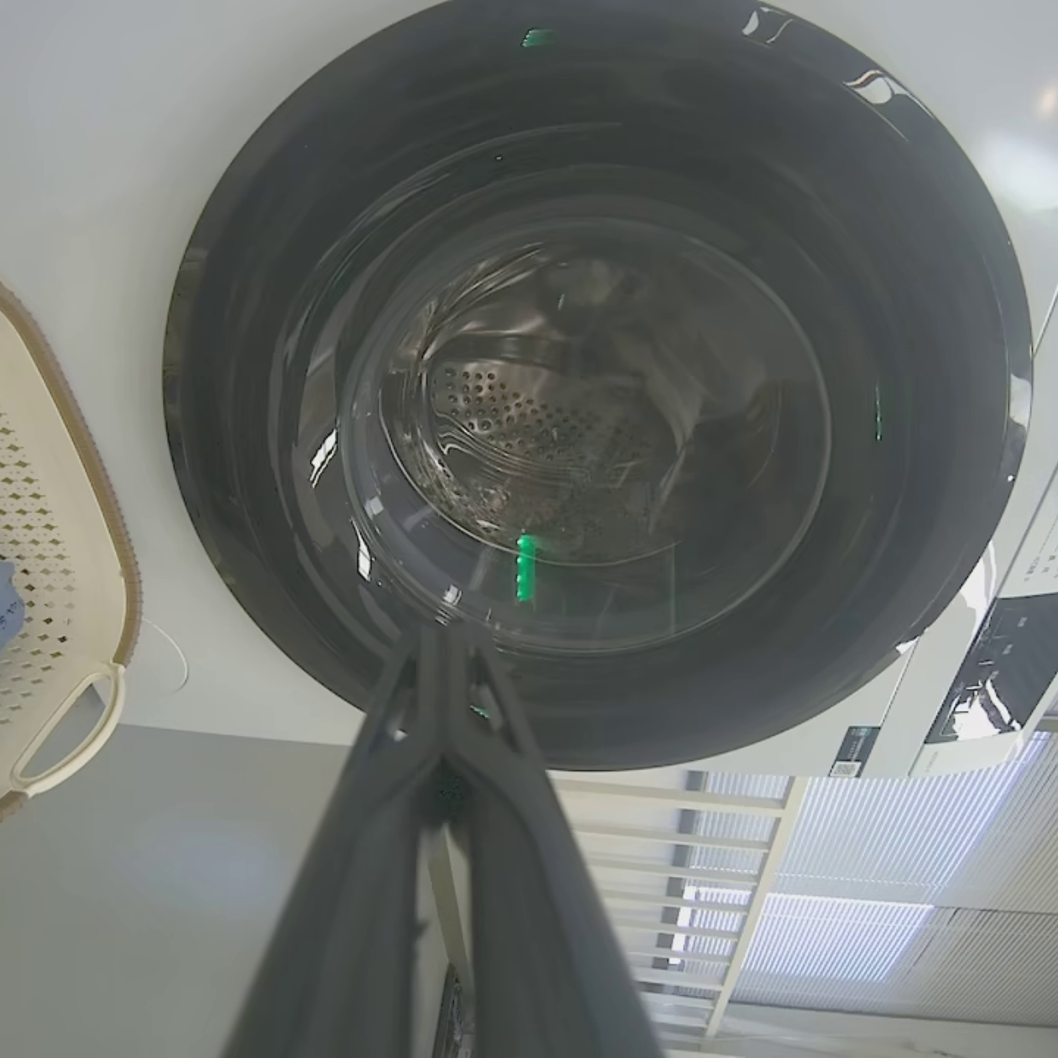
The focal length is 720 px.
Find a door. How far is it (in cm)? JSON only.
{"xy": [933, 294], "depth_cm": 33.1}
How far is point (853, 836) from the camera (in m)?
1.827
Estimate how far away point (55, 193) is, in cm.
38.4
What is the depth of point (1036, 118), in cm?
30.9
